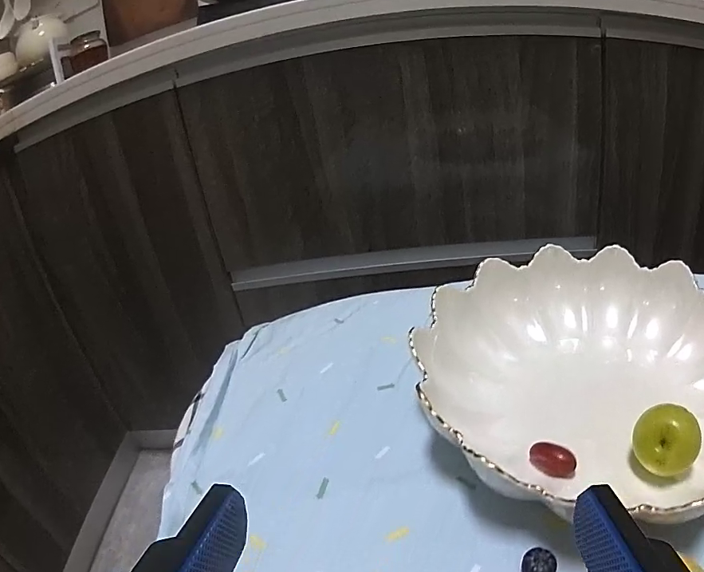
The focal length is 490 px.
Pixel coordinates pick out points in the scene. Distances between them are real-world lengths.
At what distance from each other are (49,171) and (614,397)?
34.03 inches

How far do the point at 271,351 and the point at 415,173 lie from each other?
1.129 ft

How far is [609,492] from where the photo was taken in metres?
0.09

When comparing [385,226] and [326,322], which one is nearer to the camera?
[326,322]

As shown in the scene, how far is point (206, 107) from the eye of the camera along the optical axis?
2.129 ft

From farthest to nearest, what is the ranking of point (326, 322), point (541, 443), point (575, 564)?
point (326, 322) → point (541, 443) → point (575, 564)

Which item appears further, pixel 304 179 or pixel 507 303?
pixel 304 179

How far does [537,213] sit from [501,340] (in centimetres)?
35.2

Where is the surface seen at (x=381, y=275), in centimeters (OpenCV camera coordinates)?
(4.4, -1.6, 74.6)

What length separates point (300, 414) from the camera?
1.264 ft

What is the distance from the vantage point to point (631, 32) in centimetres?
52.4

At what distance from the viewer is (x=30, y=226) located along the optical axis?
2.506 ft

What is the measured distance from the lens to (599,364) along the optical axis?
37.2cm

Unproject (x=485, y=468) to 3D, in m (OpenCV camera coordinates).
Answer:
(0.069, 0.095, 0.236)

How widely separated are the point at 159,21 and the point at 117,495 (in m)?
1.12

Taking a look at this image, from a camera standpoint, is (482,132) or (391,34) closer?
(391,34)

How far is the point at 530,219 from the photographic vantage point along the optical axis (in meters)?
0.69

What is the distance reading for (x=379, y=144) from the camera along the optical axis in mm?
658

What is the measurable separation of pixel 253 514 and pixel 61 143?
68.6cm

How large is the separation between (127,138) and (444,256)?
519mm

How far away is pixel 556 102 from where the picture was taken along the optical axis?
1.953ft

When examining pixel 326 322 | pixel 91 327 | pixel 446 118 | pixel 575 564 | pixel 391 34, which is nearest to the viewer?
pixel 575 564

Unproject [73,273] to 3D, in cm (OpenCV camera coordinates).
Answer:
(-51.6, -4.1, 80.6)
